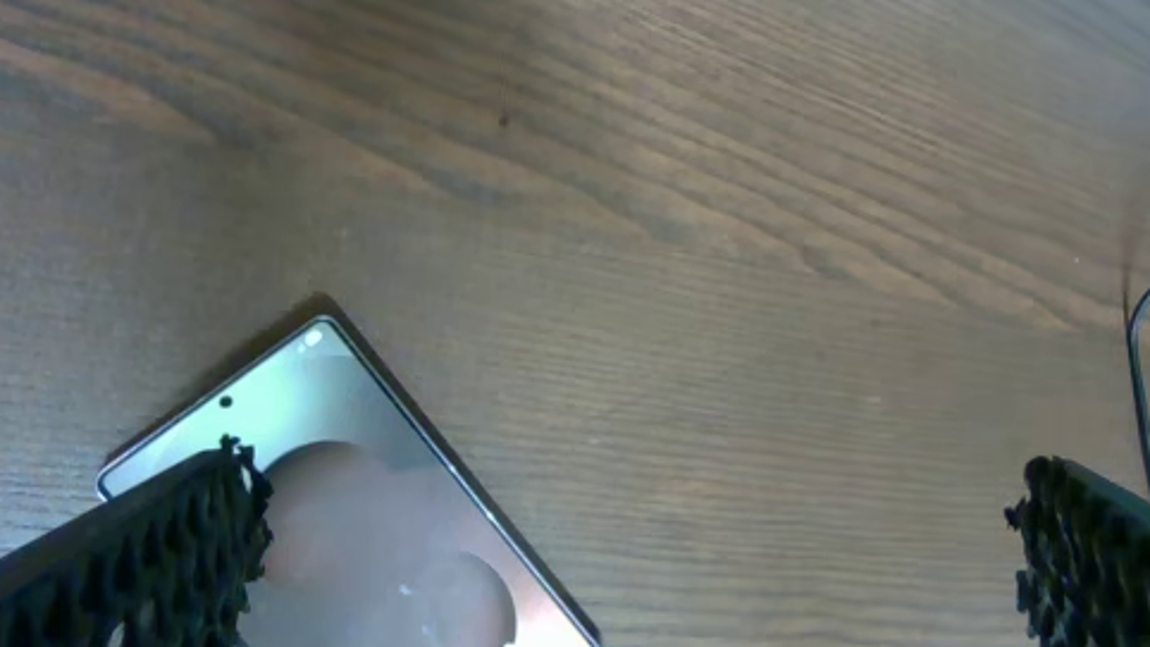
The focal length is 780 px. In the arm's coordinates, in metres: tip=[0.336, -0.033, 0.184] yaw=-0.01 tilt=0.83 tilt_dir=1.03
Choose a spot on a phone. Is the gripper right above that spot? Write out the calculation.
Phone: at (404, 571)
Spot straight below the gripper: (376, 439)
Gap right in the image ~ 0.013 m
Gap up in the image ~ -0.042 m
Image right, in the arm's axes = (cos(yaw), sin(yaw)) = (cos(-0.01), sin(-0.01)) = (1.000, -0.010)
Image up, in the arm's axes = (-sin(yaw), cos(yaw)) = (0.010, 1.000)
Move = gap right * image right + gap up * image up = 0.013 * (1.000, -0.010) + (-0.042) * (0.010, 1.000) = (0.013, -0.042) m
Target = tip + move = (0.336, -0.033) + (0.013, -0.042) = (0.349, -0.075) m
Distance to move = sqrt(0.013**2 + (-0.042)**2) = 0.044 m
Lined up (within 0.02 m)? 0.044 >= 0.02, so no
